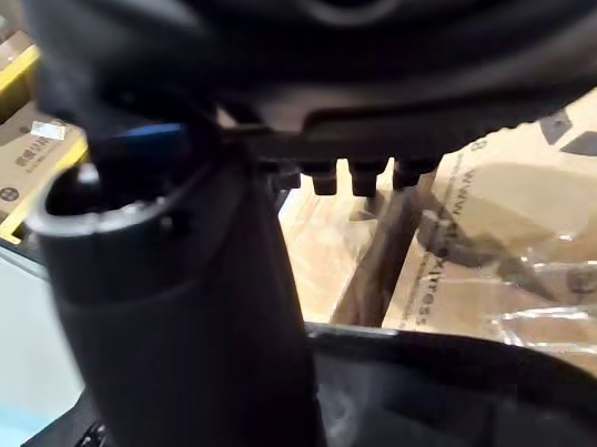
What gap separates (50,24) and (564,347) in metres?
0.11

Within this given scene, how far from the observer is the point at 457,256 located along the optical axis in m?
0.10

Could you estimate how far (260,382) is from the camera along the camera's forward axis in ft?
0.20

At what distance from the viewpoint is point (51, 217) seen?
50 millimetres

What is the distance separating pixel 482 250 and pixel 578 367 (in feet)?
0.12

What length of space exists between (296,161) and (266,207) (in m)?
0.01

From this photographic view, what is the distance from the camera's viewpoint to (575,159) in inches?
3.69

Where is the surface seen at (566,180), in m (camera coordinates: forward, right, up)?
(0.092, 0.075, 0.012)

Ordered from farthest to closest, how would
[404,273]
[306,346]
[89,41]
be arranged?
[404,273] > [306,346] > [89,41]

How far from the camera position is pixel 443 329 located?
0.09 metres

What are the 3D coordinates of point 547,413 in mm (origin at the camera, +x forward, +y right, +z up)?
(69, 54, -41)

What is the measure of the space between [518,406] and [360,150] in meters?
0.07

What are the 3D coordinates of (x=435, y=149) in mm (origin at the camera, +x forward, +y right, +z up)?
(66, 27, 15)

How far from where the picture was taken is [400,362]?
0.284ft

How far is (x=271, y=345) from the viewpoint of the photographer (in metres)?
0.06

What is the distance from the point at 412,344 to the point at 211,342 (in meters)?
0.06

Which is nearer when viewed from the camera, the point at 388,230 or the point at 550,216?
the point at 550,216

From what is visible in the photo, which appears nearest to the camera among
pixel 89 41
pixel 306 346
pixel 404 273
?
pixel 89 41

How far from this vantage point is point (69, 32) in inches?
1.99

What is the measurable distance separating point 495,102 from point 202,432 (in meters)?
0.07

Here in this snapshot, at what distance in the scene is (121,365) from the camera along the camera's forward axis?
5.6cm

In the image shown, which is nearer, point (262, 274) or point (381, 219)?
point (262, 274)

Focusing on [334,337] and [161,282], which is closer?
[161,282]
